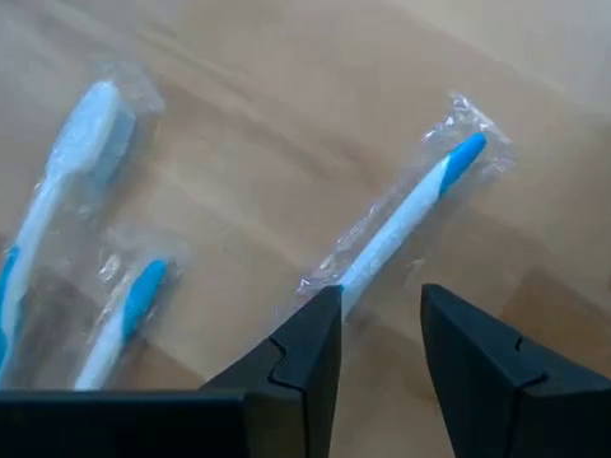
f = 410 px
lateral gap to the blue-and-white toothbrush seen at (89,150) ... 0.088 m left
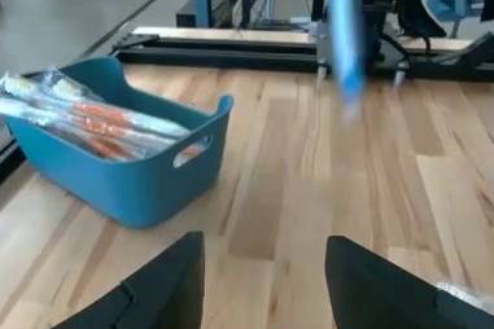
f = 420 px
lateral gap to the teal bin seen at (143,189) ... 0.078 m left
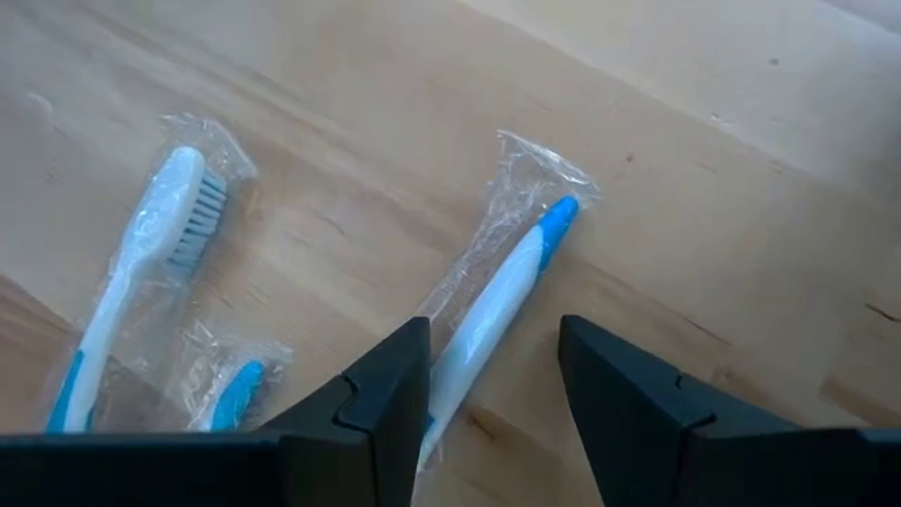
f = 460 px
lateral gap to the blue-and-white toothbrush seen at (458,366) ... 0.011 m left
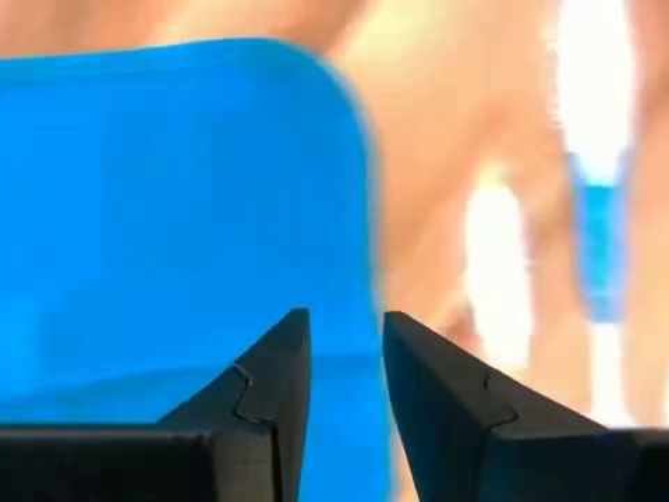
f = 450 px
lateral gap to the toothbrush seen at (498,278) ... 0.057 m right
